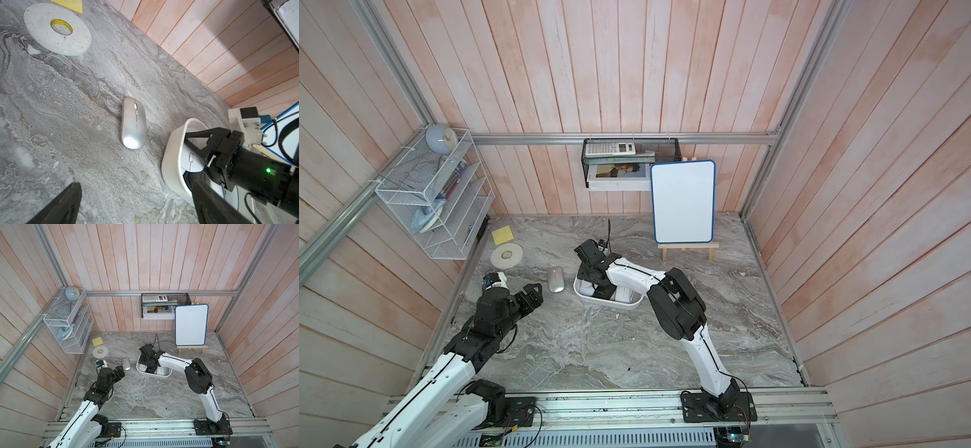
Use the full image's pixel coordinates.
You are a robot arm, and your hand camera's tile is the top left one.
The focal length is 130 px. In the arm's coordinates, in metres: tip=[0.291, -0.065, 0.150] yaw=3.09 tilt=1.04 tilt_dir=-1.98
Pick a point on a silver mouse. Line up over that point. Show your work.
Silver mouse: at (133, 124)
Spot straight below the gripper: (93, 184)
Gap right in the picture ≈ 0.059 m
Gap up in the picture ≈ 0.101 m
Picture right, in the arm's axes = (cos(yaw), sin(yaw)) = (cos(3.09), sin(3.09)) = (-0.999, 0.052)
Picture up, in the arm's axes = (-sin(yaw), cos(yaw)) = (-0.052, -0.999)
Move = gap right × picture right + gap up × picture up = 0.059 × (-0.999, 0.052) + 0.101 × (-0.052, -0.999) = (-0.064, -0.098) m
Goal = tip + move = (0.291, -0.065) + (-0.064, -0.098) = (0.227, -0.163) m
Length of the move = √((-0.064)² + (-0.098)²) = 0.117 m
Lined up before the move (within 0.02 m)? 0.117 ≥ 0.02, so no
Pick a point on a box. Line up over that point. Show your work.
Box: at (172, 155)
Spot straight below the gripper: (93, 184)
Gap right in the picture ≈ 0.135 m
Gap up in the picture ≈ 0.046 m
Picture right, in the arm's axes = (cos(yaw), sin(yaw)) = (cos(3.09), sin(3.09)) = (-0.999, 0.052)
Picture up, in the arm's axes = (-sin(yaw), cos(yaw)) = (-0.052, -0.999)
Move = gap right × picture right + gap up × picture up = 0.135 × (-0.999, 0.052) + 0.046 × (-0.052, -0.999) = (-0.137, -0.039) m
Goal = tip + move = (0.291, -0.065) + (-0.137, -0.039) = (0.154, -0.104) m
Length of the move = √((-0.137)² + (-0.039)²) = 0.142 m
Lined up before the move (within 0.02 m)? 0.142 ≥ 0.02, so no
